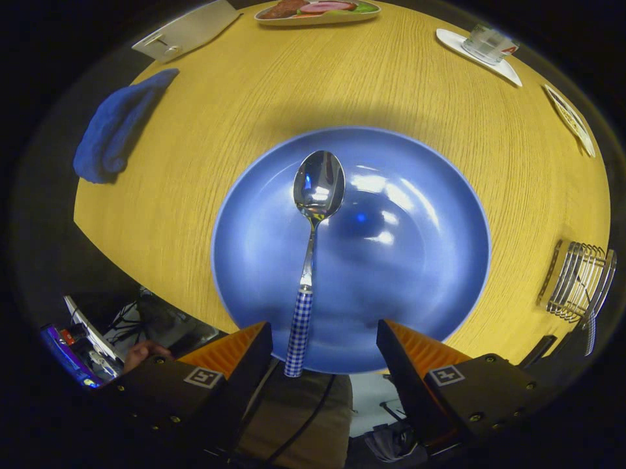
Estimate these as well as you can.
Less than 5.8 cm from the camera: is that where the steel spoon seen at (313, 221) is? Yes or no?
No

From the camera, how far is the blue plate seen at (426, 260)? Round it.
14 cm

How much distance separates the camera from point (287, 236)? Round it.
15 cm

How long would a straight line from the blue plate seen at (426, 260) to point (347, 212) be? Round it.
7 cm

